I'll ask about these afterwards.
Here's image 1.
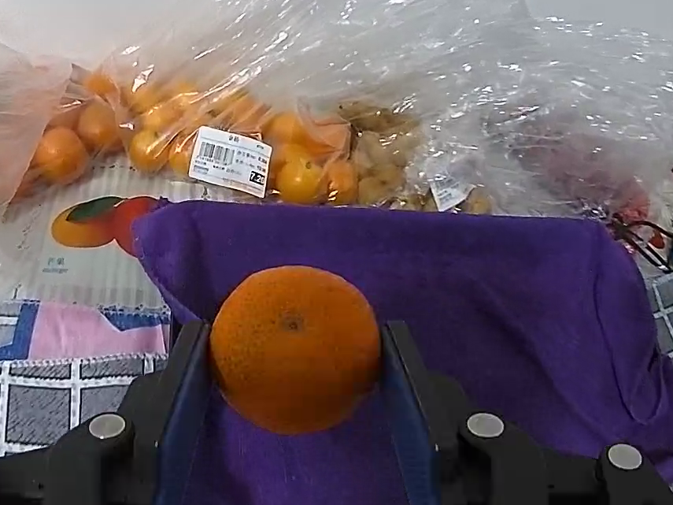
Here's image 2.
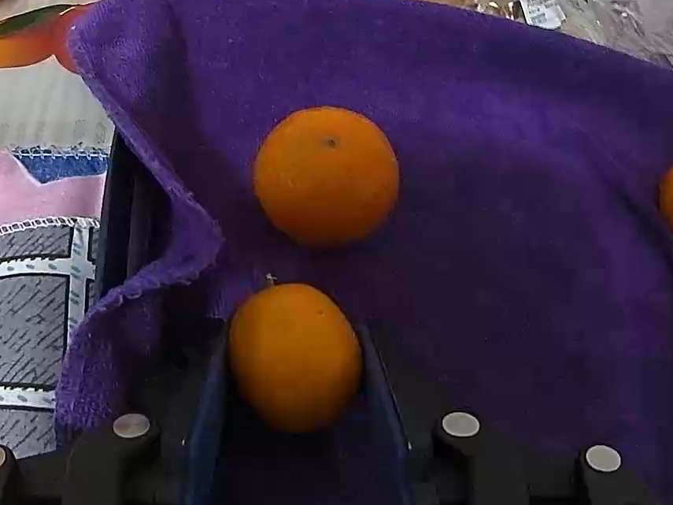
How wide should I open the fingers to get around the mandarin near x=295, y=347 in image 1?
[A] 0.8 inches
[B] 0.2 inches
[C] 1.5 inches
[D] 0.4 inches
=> C
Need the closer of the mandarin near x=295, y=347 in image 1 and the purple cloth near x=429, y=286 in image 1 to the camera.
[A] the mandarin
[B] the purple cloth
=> A
